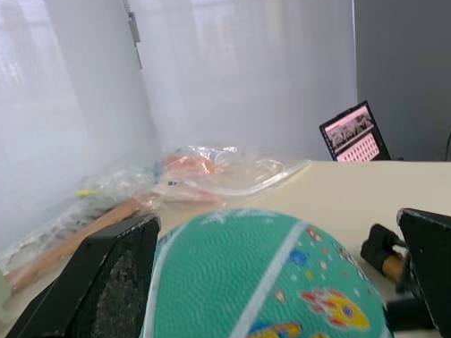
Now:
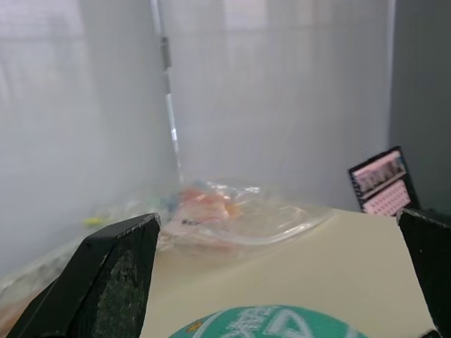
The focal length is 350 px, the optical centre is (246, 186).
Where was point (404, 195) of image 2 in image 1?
[374, 147]
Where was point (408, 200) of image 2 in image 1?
[377, 151]
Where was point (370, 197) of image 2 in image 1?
[341, 150]
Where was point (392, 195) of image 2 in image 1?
[362, 147]
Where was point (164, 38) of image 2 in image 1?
[130, 14]
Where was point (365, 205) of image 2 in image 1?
[338, 158]
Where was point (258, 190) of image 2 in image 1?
[235, 149]
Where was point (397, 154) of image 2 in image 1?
[365, 109]
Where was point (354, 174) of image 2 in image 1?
[325, 130]
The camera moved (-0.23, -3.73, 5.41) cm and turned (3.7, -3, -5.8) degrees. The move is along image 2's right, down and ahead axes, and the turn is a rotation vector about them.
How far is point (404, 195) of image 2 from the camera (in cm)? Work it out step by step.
Same point in image 1: (374, 147)
Lens distortion: small
With the camera's turn undone = (374, 147) rotated by (-3.7, 3, 5.8) degrees = (397, 183)
Disparity in y = 183 − 195 = -12 px
Pixels from centre = 183 − 186 = -3 px
Depth = (focal length × move down − pixels from centre × move ahead) / disparity = (350 × (-3.73) − (-3) × 5.41) / (-12) = (-1305.5 − (-16.23)) / (-12) = -1289.27 / (-12) = 107.4 cm
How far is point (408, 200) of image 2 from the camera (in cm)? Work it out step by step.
Same point in image 1: (377, 151)
Lens distortion: small
With the camera's turn undone = (377, 151) rotated by (-3.7, 3, 5.8) degrees = (400, 188)
Disparity in y = 188 − 200 = -12 px
Pixels from centre = 188 − 186 = 2 px
Depth = (focal length × move down − pixels from centre × move ahead) / disparity = (350 × (-3.73) − 2 × 5.41) / (-12) = (-1305.5 − 10.82) / (-12) = -1316.32 / (-12) = 109.7 cm
